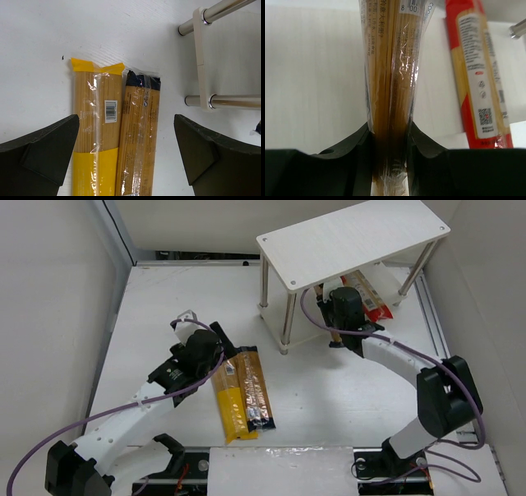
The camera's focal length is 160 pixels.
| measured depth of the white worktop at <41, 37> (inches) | 9.8 |
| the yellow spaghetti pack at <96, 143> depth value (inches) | 10.0 |
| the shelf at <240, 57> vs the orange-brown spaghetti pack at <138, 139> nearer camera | orange-brown spaghetti pack |
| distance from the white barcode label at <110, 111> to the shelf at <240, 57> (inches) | 11.6 |
